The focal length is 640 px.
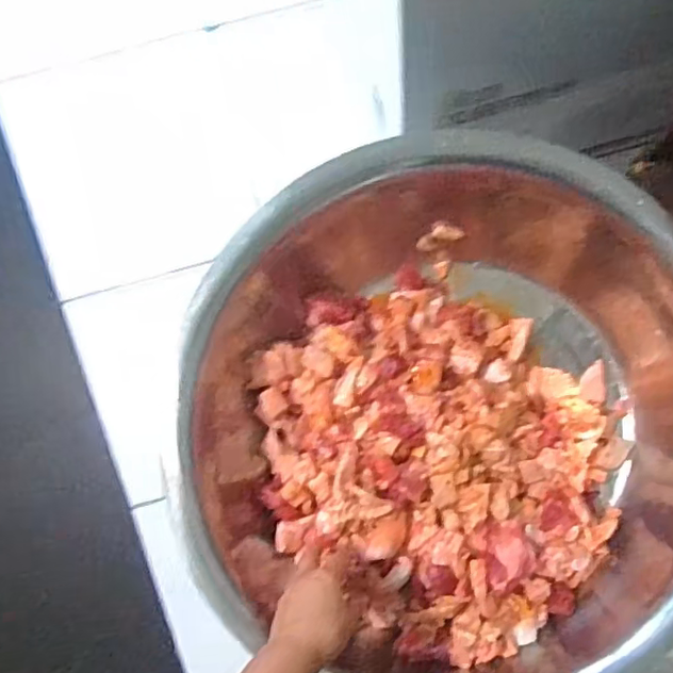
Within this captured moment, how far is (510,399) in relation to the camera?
0.69m

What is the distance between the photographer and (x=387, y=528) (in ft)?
2.17

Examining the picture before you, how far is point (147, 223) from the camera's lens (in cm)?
139.7

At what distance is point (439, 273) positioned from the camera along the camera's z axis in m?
0.81

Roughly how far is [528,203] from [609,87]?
0.850 ft

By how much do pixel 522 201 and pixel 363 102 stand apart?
0.59 metres

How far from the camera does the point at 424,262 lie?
828 mm

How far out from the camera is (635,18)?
2.958 feet

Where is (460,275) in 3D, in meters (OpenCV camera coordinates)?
(0.159, -0.073, 0.818)

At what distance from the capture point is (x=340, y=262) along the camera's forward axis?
2.803 ft

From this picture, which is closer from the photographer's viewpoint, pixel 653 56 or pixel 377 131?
pixel 653 56

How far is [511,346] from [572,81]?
444mm

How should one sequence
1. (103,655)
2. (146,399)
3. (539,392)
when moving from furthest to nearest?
(103,655) → (146,399) → (539,392)

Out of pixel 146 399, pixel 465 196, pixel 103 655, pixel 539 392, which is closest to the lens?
pixel 539 392

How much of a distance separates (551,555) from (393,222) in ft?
1.56

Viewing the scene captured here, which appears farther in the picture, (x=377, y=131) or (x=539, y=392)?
(x=377, y=131)

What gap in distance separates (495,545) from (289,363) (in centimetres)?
31.7

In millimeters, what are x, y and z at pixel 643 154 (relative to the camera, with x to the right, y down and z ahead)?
(378, -220, 786)

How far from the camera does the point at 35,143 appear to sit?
1.32m

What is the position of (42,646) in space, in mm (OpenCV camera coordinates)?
(-693, 747, 1569)

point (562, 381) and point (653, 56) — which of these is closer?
point (562, 381)

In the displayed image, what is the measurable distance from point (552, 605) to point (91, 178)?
1.13 meters

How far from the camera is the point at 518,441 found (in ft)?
2.32
